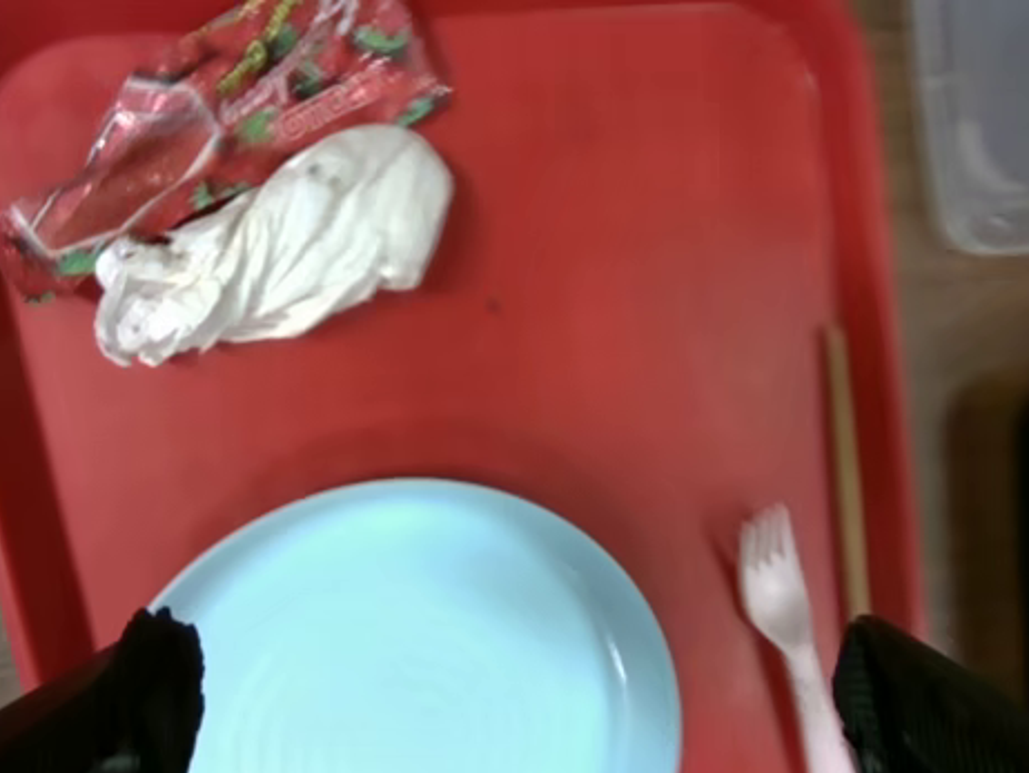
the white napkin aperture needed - 0.04m
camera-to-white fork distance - 0.27m
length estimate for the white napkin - 0.10m
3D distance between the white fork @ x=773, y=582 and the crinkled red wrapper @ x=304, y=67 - 0.24m
